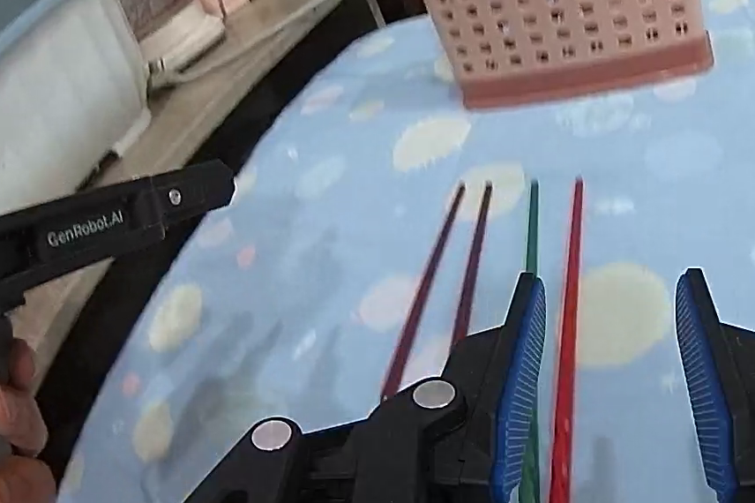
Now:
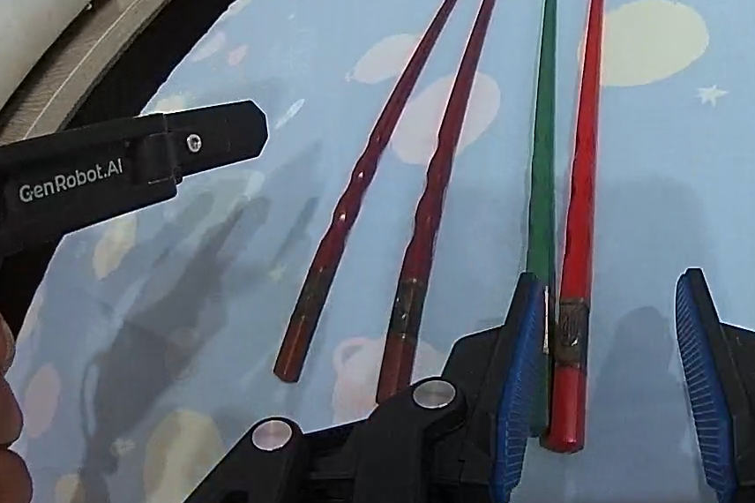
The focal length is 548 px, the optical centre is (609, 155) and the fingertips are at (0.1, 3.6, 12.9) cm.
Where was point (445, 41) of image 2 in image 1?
[440, 293]
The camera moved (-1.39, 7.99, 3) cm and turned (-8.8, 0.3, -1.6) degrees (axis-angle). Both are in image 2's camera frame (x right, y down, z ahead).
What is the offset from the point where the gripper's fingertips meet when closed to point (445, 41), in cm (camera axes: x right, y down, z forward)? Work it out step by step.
Same point in image 1: (440, 293)
Lens distortion: too large to triangulate
Depth by eye ≈ 24.4 cm
Right of the camera ≈ -7.7 cm
Down from the camera ≈ -5.3 cm
From the fingertips = (right, down, depth) − fingertips = (-7.7, -5.3, 24.4) − (0.1, 3.6, 12.9) = (-7.8, -8.9, 11.5) cm
If I closed now, would that point be between the fingertips? no
